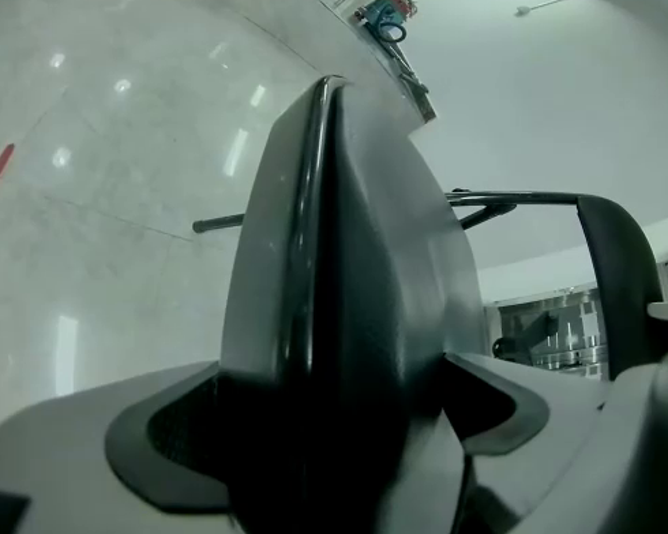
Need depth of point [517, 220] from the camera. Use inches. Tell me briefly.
The estimated depth of point [517, 220] from the camera is 27.8 inches.
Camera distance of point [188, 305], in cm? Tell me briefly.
In camera coordinates, point [188, 305] has a depth of 36.4 centimeters.
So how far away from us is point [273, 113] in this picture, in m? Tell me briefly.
Looking through the camera, point [273, 113] is about 0.597 meters away.
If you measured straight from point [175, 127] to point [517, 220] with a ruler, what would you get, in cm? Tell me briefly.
Point [517, 220] lies at a distance from point [175, 127] of about 123.1 centimeters.
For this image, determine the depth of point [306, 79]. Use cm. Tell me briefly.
The camera is separated from point [306, 79] by 76.6 centimeters.
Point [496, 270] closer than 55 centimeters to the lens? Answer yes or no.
no
